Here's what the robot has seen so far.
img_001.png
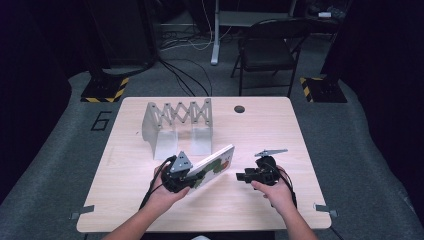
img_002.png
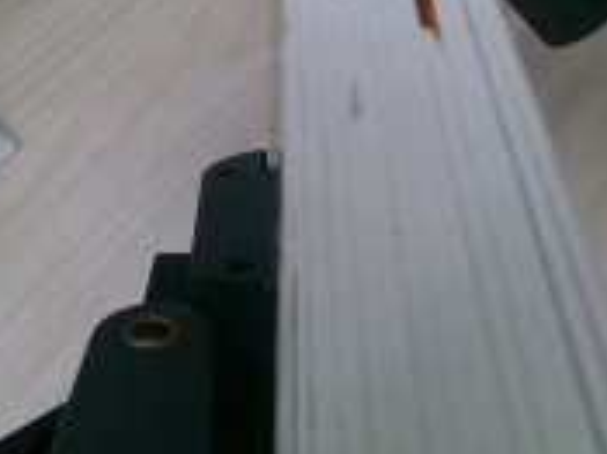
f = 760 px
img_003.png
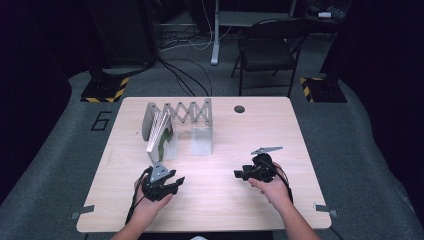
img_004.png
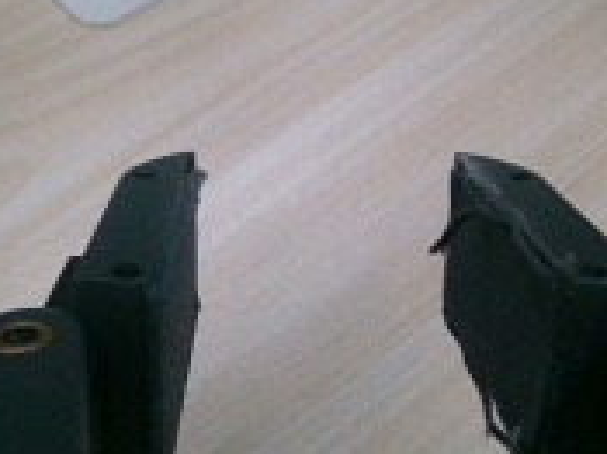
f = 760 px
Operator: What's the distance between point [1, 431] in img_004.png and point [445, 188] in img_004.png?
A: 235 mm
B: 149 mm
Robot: B
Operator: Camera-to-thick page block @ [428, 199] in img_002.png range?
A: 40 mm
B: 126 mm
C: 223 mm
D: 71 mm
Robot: D
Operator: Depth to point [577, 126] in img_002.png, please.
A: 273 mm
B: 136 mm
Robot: A
